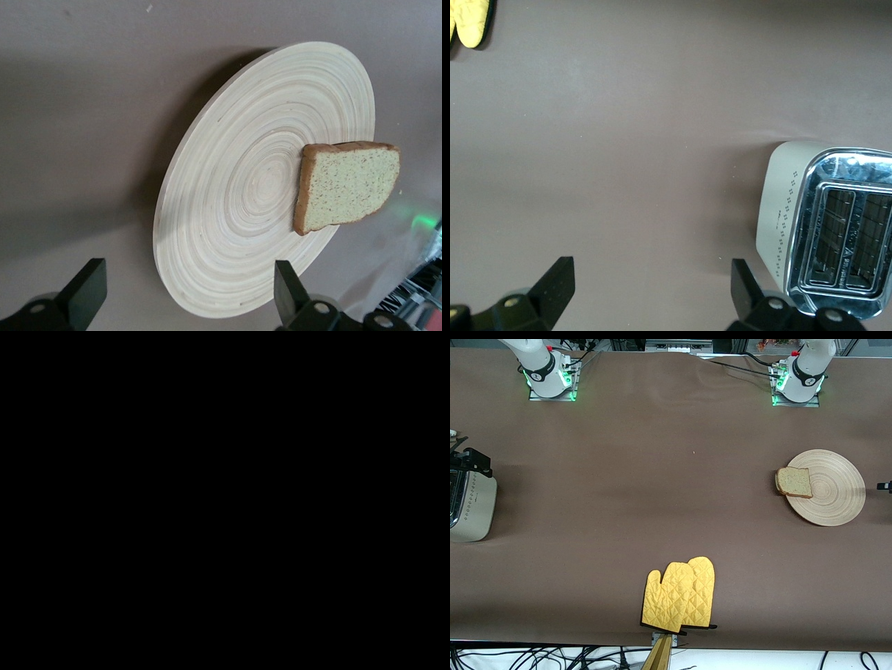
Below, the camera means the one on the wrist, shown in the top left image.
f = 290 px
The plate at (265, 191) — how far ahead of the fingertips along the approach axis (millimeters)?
152 mm
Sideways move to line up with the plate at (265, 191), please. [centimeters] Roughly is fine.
7 cm right
